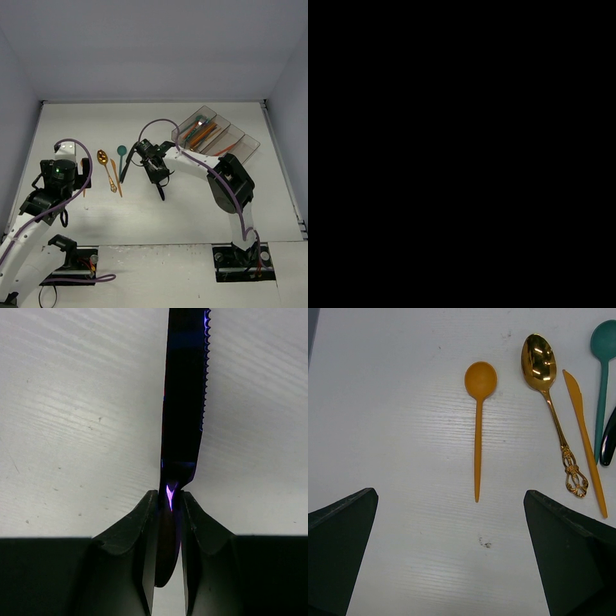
Would the dark navy serrated knife at <183, 391> be more than 6 centimetres from the camera in this shot? Write 1 for yes and 0 for no.

1

Quick one: depth of the spot at <275, 516> (cm)? Say it as you would aloud.

eighteen centimetres

How far are the dark navy serrated knife at <183, 391> and the spot at <143, 351> from each other (cm)? Say it as you would aloud.

three centimetres

What's the range from the camera to the spot at <188, 488> (cm)? Say it as you would aloud.

seventeen centimetres

